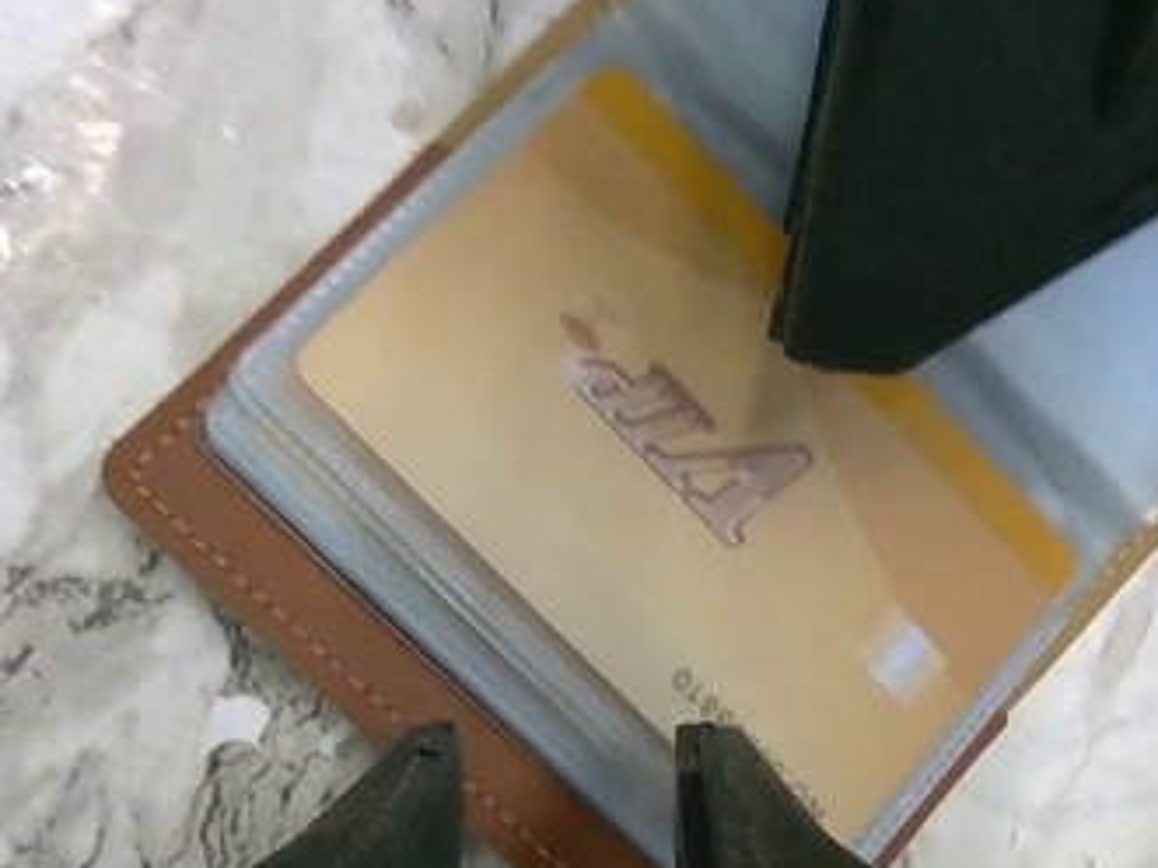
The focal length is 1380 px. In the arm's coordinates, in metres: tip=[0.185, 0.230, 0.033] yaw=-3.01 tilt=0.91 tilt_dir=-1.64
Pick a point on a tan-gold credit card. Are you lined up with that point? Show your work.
Tan-gold credit card: pixel (774, 544)
Spot straight below the gripper: (558, 752)
Gap right in the picture ≈ 0.025 m
Gap up in the picture ≈ 0.024 m
Picture right, in the arm's axes = (cos(yaw), sin(yaw)) = (cos(-3.01), sin(-3.01)) = (-0.991, -0.131)
Picture up, in the arm's axes = (-sin(yaw), cos(yaw)) = (0.131, -0.991)
Move = gap right × picture right + gap up × picture up = 0.025 × (-0.991, -0.131) + 0.024 × (0.131, -0.991) = (-0.022, -0.027) m
Goal = tip + move = (0.185, 0.230) + (-0.022, -0.027) = (0.163, 0.203) m
Length of the move = √((-0.022)² + (-0.027)²) = 0.035 m
Lined up (within 0.02 m)? 0.035 ≥ 0.02, so no
